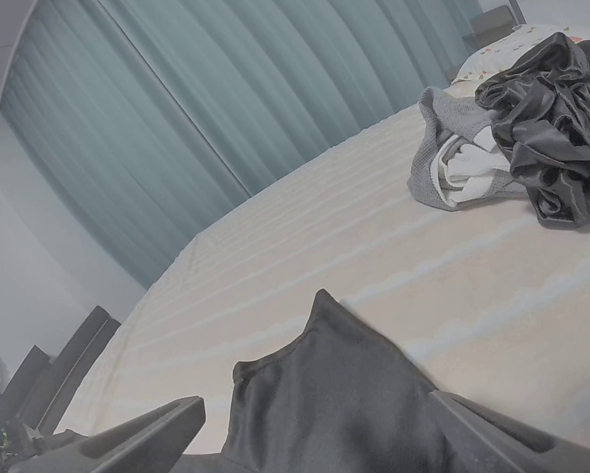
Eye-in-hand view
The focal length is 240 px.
Taking depth into account, what's the distance between the surface at (427, 439) and the surface at (306, 200)? Use inches. No need to be exact.
about 21 inches

Measure how far the surface at (386, 404) and the surface at (275, 451) are from each other. Use inches. No need to be exact.
about 3 inches

How far does the camera sit from the surface at (342, 405)? Use inches. No need to be exact.
about 5 inches

